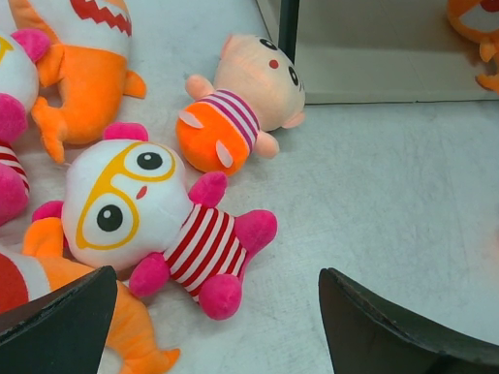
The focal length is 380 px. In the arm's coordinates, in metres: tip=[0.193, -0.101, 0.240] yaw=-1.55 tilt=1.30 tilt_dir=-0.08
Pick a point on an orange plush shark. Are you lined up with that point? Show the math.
Orange plush shark: at (88, 27)
Going straight down, the gripper lands at: (149, 335)
Offset right in the picture ≈ -0.090 m
Offset up in the picture ≈ 0.275 m
Picture right, in the arm's axes = (cos(yaw), sin(yaw)) = (cos(-1.55), sin(-1.55)) = (0.021, -1.000)
Picture up, in the arm's axes = (-sin(yaw), cos(yaw)) = (1.000, 0.021)
Move = offset right × picture right + offset up × picture up = -0.090 × (0.021, -1.000) + 0.275 × (1.000, 0.021) = (0.273, 0.096) m
Goal = tip + move = (0.193, -0.101) + (0.273, 0.096) = (0.466, -0.005) m
Length of the move = √(0.273² + 0.096²) = 0.289 m
Lined up (within 0.02 m)? 0.289 ≥ 0.02, so no
